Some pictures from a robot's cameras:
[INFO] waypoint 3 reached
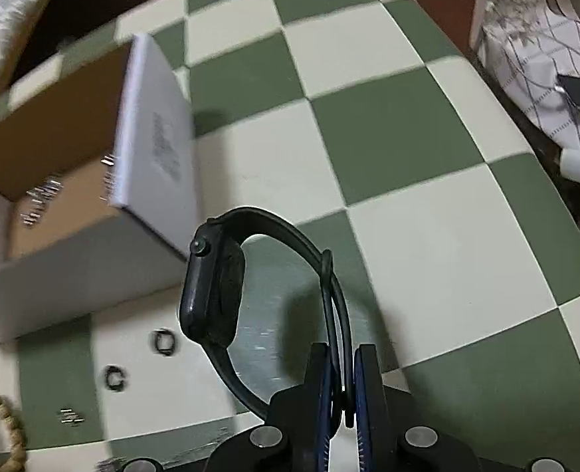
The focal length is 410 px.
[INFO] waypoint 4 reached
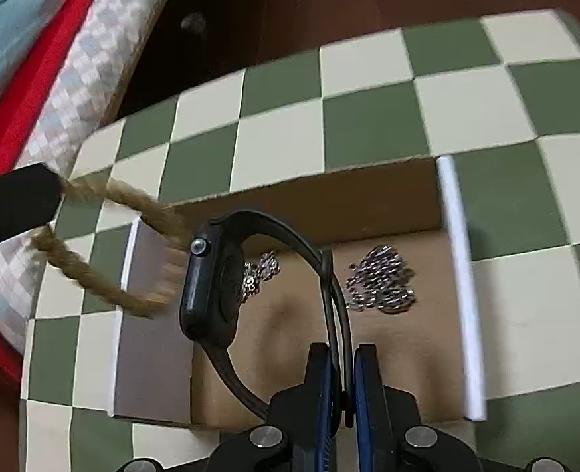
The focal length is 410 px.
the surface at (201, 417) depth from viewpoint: 9.5 in
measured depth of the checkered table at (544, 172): 8.9 in
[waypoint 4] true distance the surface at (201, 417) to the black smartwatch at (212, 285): 6.3 in
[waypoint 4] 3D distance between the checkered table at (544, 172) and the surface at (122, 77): 24.8 in
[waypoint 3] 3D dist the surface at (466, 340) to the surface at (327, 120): 5.5 in
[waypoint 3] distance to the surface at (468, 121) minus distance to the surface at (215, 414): 1.2 in
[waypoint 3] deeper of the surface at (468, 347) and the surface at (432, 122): the surface at (432, 122)
